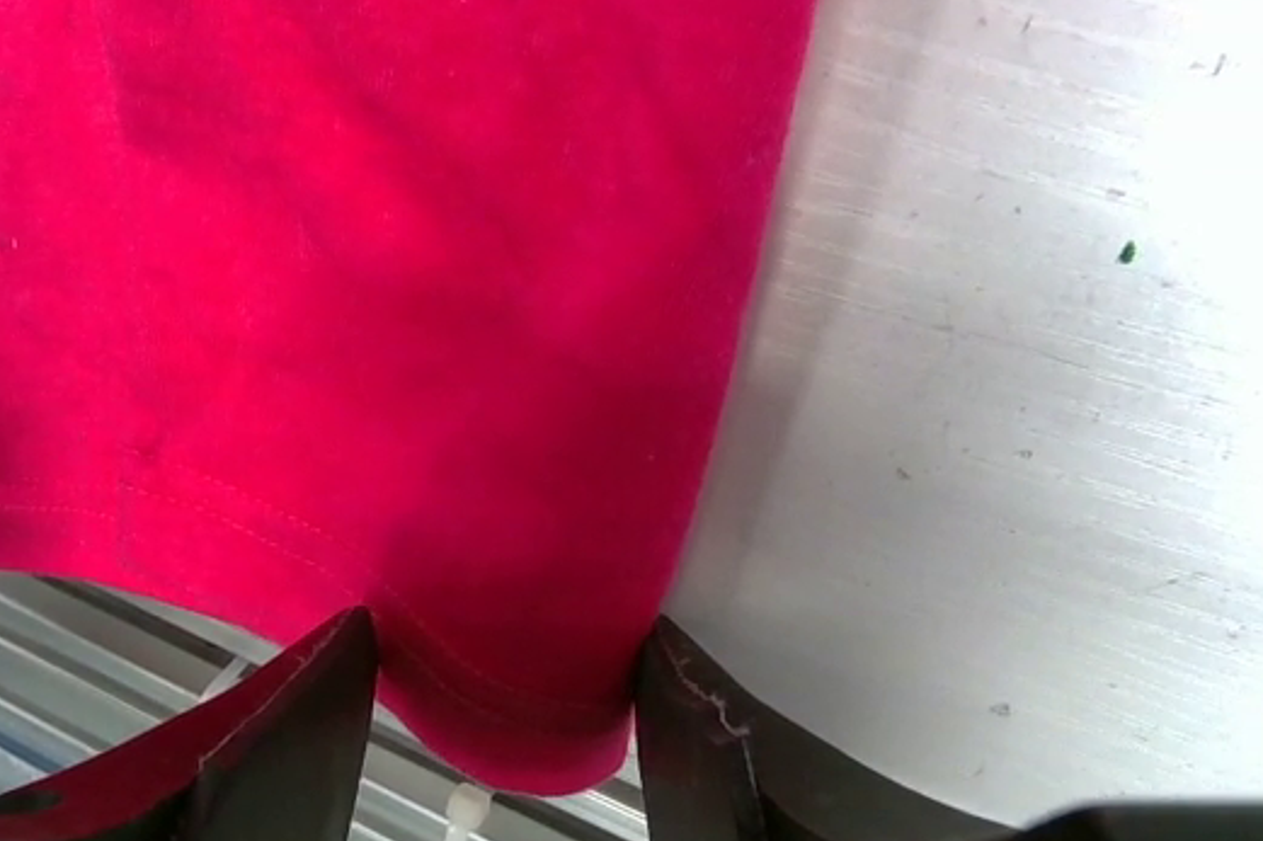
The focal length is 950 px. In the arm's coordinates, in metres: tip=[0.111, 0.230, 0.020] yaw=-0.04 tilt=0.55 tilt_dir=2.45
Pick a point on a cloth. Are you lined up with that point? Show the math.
Cloth: at (255, 282)
Where the gripper would land: (503, 638)
Error right in the picture ≈ -0.036 m
Error up in the picture ≈ 0.053 m
Picture right, in the arm's axes = (cos(yaw), sin(yaw)) = (cos(-0.04), sin(-0.04)) = (0.999, -0.040)
Picture up, in the arm's axes = (-sin(yaw), cos(yaw)) = (0.040, 0.999)
Move = error right × picture right + error up × picture up = -0.036 × (0.999, -0.040) + 0.053 × (0.040, 0.999) = (-0.034, 0.054) m
Goal = tip + move = (0.111, 0.230) + (-0.034, 0.054) = (0.077, 0.284) m
Length of the move = √((-0.034)² + 0.054²) = 0.064 m
Lined up (within 0.02 m)? 0.064 ≥ 0.02, so no
